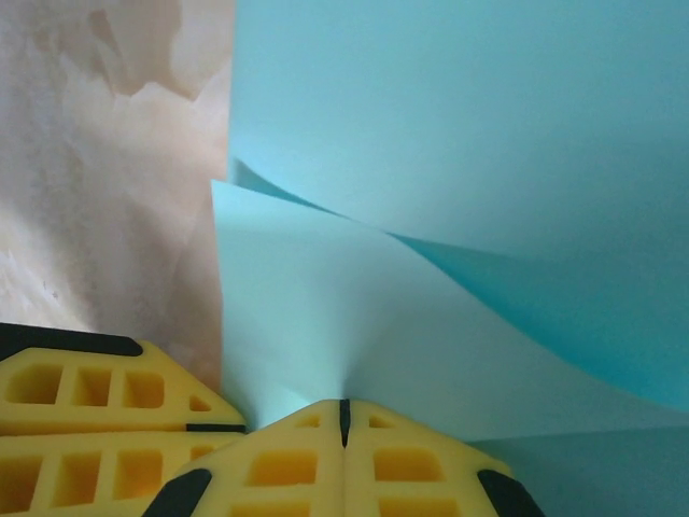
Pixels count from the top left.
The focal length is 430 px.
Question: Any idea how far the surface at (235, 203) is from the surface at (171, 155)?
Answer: Around 2.5 centimetres.

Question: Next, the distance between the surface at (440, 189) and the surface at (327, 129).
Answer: It comes to 2.4 centimetres.

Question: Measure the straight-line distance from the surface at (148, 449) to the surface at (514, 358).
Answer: 8.4 centimetres

